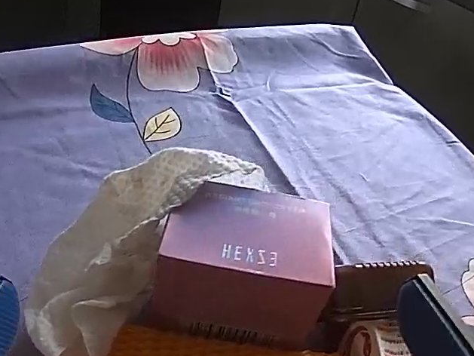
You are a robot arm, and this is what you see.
Query: Jaw opening for the pink box? Roughly is fine.
Result: 8 centimeters
